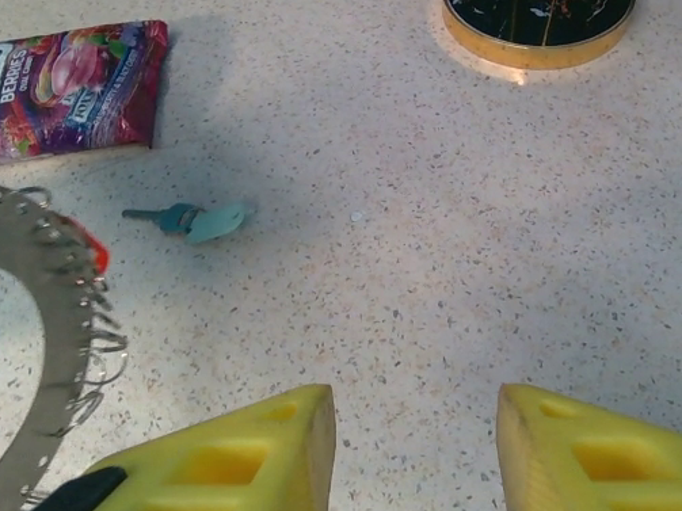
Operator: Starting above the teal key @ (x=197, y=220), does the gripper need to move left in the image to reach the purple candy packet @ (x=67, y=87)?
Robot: yes
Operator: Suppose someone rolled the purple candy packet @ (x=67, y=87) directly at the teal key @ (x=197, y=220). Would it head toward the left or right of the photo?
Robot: right
